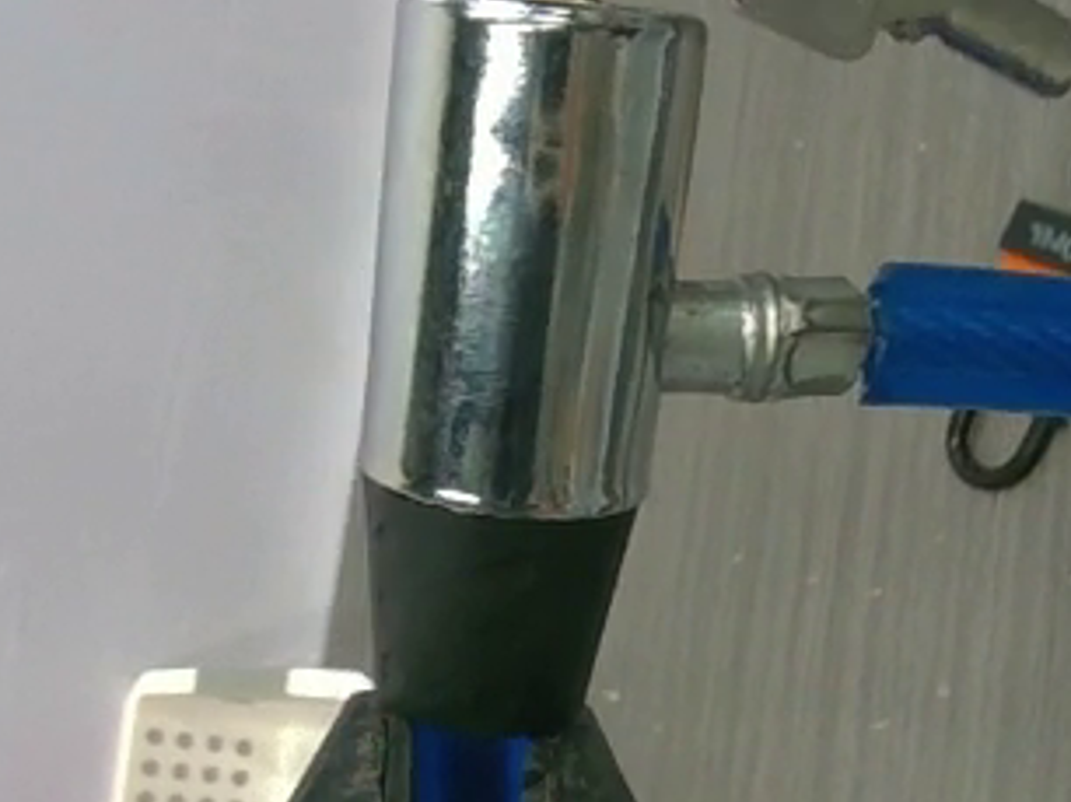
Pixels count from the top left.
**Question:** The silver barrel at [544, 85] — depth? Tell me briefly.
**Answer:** From the viewpoint of this photo, the silver barrel at [544, 85] is 109 millimeters away.

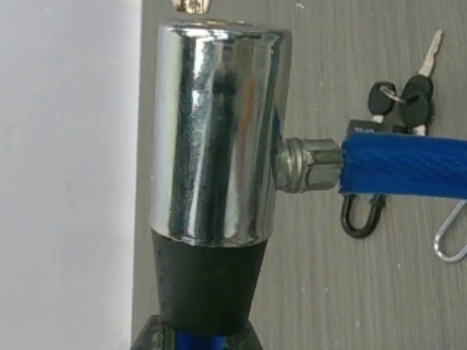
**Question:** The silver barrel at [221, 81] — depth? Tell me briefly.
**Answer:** From the viewpoint of this photo, the silver barrel at [221, 81] is 109 millimeters away.

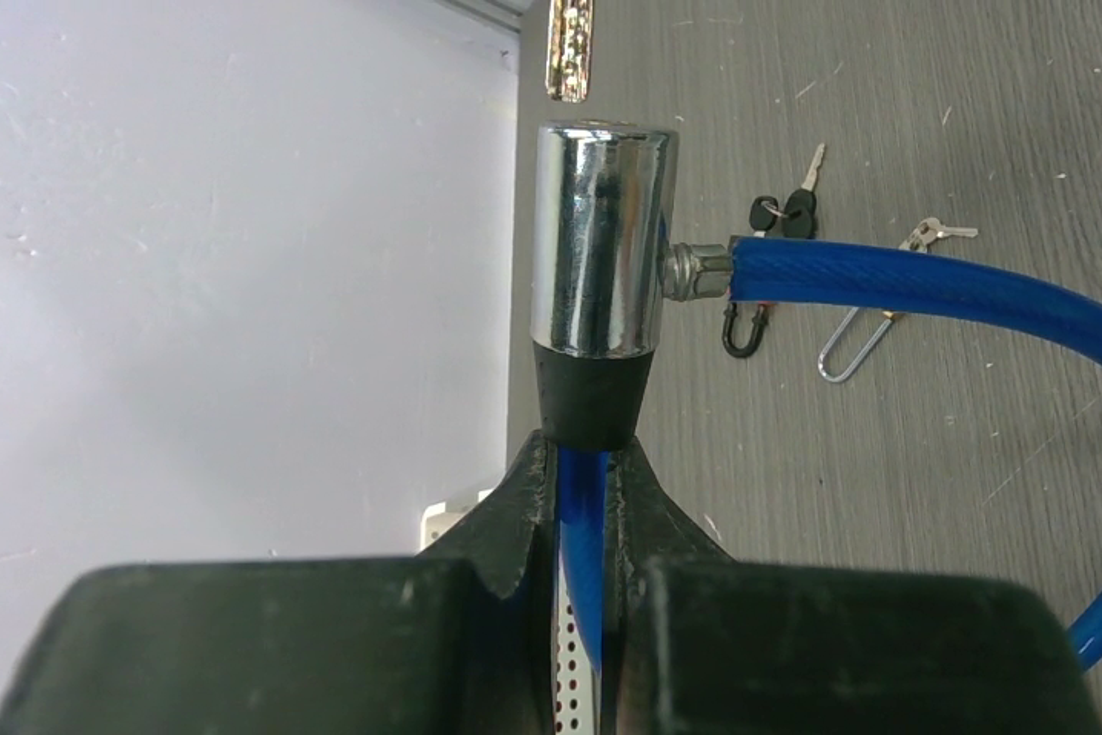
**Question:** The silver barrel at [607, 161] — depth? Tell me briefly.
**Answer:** From the viewpoint of this photo, the silver barrel at [607, 161] is 108 millimeters away.

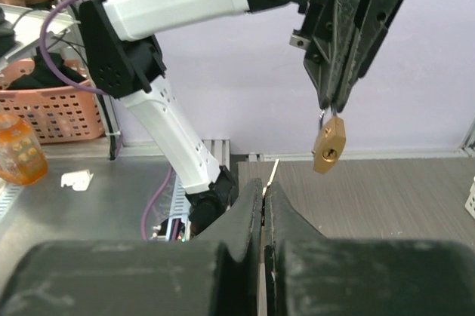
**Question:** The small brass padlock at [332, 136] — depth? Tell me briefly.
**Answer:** From the viewpoint of this photo, the small brass padlock at [332, 136] is 196 millimeters away.

